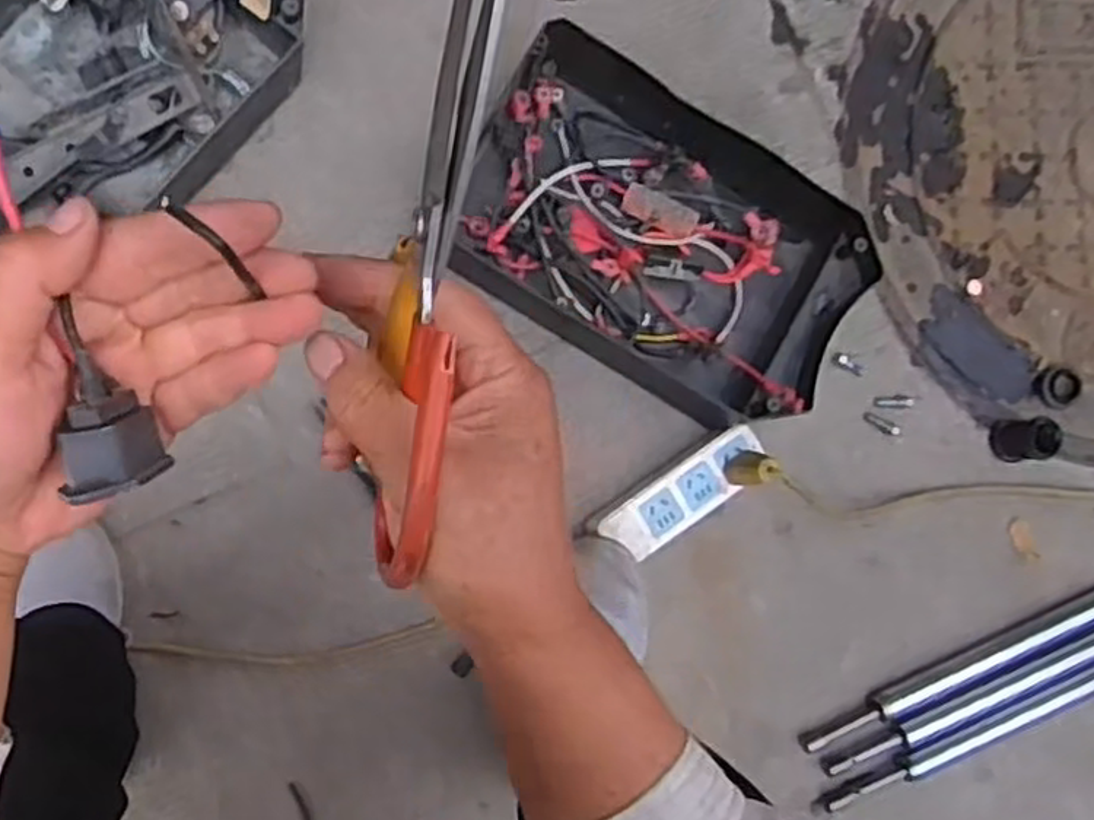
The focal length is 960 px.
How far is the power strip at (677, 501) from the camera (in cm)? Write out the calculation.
Opposite edges: (616, 542), (759, 441)
True size ≈ 15.8 cm
Apparent size = √((759 − 616)² + (542 − 441)²) = 175 px
Distance = focal length × true size / apparent size = 960 × 15.8 / 175 = 86.7 cm
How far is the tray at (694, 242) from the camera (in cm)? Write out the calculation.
Opposite edges: (479, 135), (828, 350)
True size ≈ 36.8 cm
Apparent size = √((828 − 479)² + (350 − 135)²) = 410 px
Distance = focal length × true size / apparent size = 960 × 36.8 / 410 = 86.2 cm
